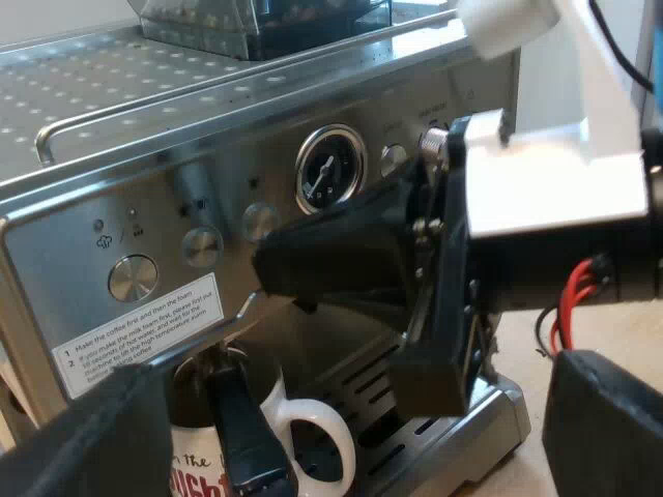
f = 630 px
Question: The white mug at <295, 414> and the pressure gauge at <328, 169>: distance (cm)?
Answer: The distance is about 15.1 centimeters.

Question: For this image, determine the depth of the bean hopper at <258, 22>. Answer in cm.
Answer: Around 31.6 centimeters.

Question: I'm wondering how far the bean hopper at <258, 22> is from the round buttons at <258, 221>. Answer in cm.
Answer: About 11.0 centimeters.

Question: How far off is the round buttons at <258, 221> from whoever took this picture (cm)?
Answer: Looks like 27.5 centimeters.

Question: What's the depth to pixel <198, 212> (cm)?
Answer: Somewhere near 25.2 centimeters.

